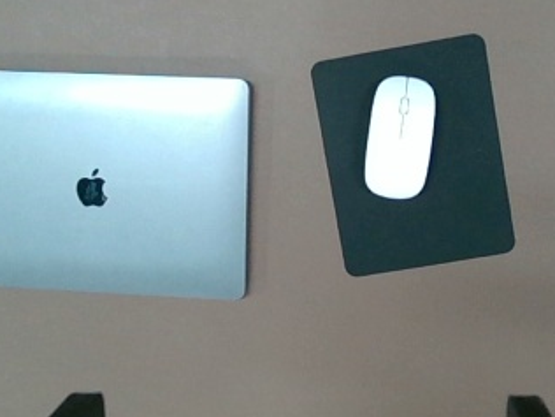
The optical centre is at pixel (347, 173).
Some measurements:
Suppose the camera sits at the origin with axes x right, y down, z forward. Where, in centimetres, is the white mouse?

5.0, -5.0, 61.5

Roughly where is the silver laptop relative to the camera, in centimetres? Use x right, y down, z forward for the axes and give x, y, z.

-25.0, 0.9, 65.1

